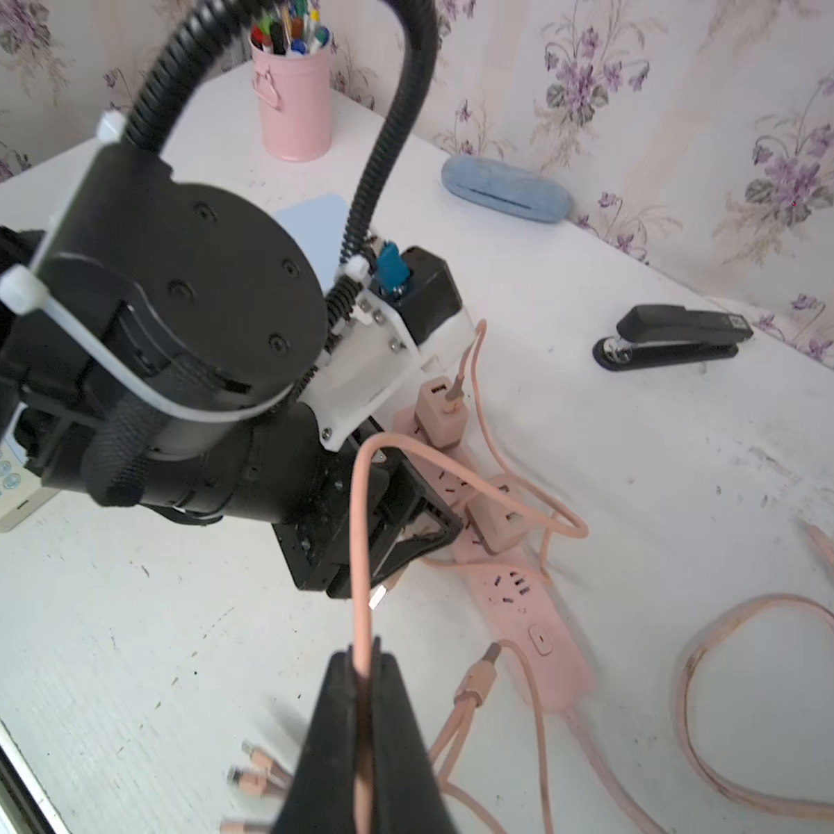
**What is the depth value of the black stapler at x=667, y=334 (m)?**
Somewhere near 0.435 m.

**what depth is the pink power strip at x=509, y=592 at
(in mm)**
Estimated at 336 mm.

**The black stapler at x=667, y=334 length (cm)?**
around 14.3 cm

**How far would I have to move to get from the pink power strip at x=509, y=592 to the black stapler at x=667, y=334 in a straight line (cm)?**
Approximately 27.8 cm.

